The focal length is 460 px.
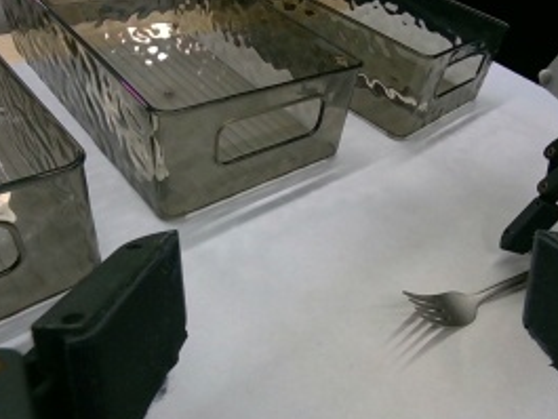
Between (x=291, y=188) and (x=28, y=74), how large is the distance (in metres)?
0.237

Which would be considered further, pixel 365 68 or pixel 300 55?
pixel 365 68

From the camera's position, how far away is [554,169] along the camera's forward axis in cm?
27.0

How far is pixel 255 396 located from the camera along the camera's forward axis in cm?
20.9

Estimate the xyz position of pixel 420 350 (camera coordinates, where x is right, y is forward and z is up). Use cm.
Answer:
(7.6, 23.7, -7.6)

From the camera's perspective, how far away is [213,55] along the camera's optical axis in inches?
17.61

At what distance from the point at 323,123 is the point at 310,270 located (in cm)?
10.7

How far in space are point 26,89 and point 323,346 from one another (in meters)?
0.190

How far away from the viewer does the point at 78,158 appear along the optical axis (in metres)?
0.198

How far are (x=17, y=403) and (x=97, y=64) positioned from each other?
9.57 inches

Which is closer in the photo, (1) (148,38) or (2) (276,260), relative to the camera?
(2) (276,260)

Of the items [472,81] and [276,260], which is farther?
[472,81]

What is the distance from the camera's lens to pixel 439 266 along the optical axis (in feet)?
0.934

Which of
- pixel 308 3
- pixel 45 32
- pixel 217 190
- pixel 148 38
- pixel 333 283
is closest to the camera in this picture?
pixel 333 283

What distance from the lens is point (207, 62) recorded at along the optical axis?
437mm

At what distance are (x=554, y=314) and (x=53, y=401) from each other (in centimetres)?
8.5

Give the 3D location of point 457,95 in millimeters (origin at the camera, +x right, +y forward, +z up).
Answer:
(170, 421, 107)

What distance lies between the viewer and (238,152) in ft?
1.062

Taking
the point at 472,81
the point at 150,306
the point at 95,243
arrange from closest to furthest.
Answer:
the point at 150,306
the point at 95,243
the point at 472,81

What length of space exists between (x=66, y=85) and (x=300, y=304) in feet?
0.736

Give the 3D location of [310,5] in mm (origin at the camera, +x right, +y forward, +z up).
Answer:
(28, 393, 174)

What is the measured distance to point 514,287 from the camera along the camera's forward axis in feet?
0.915

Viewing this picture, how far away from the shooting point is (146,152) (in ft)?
0.846
